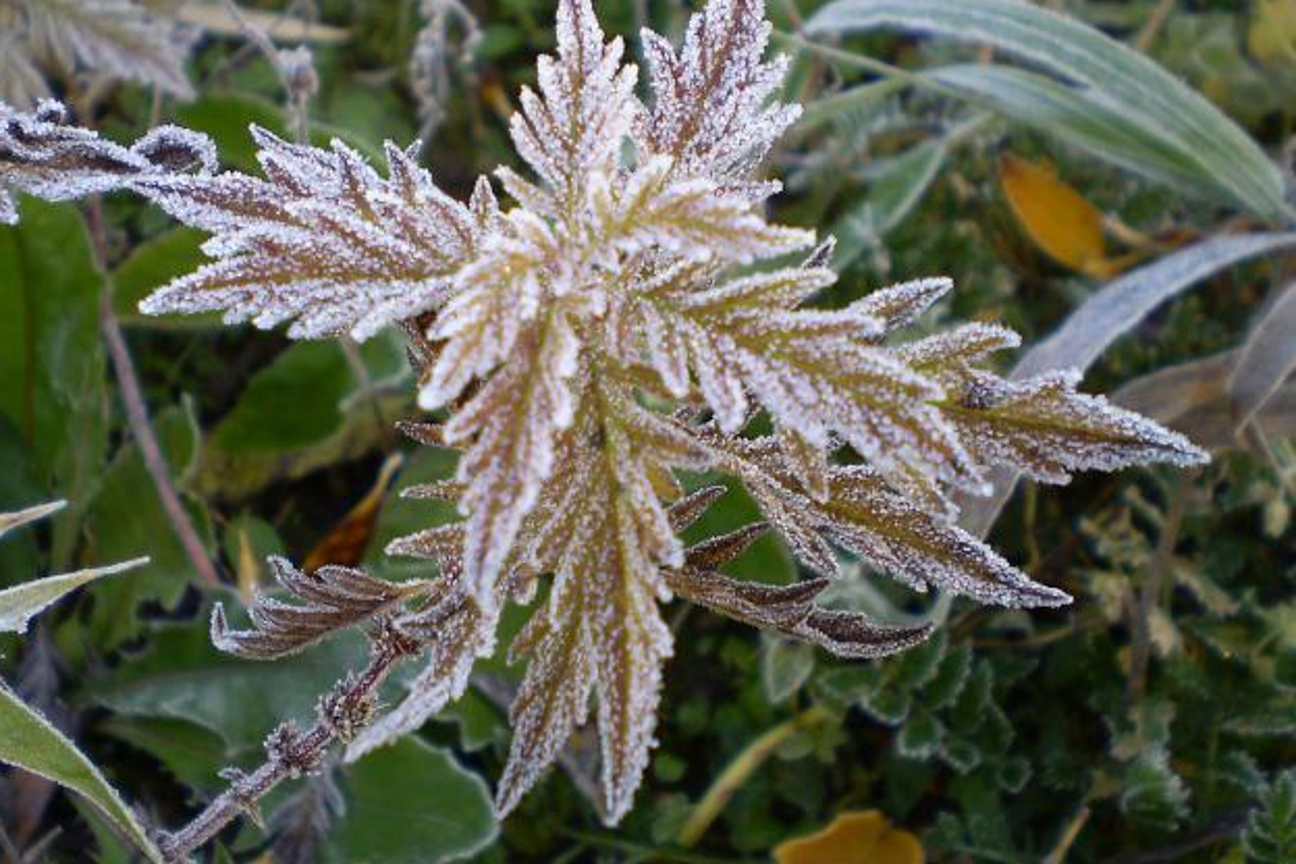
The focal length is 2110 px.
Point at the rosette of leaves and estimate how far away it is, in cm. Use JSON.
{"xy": [630, 381], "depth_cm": 25.9}
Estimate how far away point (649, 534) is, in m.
0.247
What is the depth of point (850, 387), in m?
0.241
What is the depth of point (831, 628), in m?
0.279
